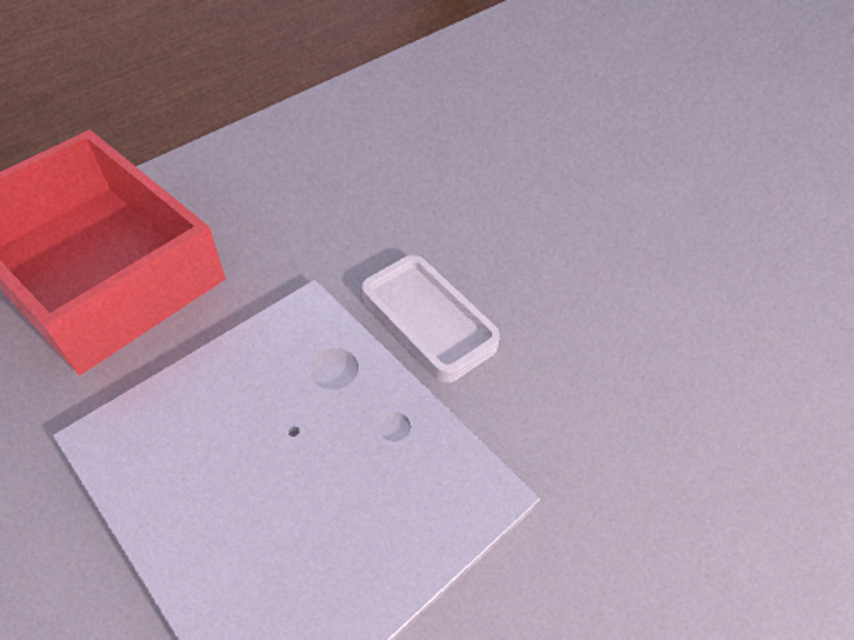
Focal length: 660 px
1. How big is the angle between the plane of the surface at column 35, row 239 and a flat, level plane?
1°.
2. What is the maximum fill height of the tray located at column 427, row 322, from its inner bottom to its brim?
0.3 inches.
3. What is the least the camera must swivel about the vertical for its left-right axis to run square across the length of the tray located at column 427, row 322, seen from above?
41°.
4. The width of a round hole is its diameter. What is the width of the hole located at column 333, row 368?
1.2 inches.
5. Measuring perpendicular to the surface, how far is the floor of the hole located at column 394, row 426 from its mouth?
0.2 inches.
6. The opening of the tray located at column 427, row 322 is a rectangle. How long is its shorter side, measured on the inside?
1.6 inches.
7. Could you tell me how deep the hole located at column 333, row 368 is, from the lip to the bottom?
0.3 inches.
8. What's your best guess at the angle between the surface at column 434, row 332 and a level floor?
0°.
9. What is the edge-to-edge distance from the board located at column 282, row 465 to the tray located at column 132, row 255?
1.4 inches.
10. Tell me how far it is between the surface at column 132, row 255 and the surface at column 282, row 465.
7.9 inches.
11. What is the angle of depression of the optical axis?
52°.
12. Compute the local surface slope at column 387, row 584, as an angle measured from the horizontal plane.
0°.
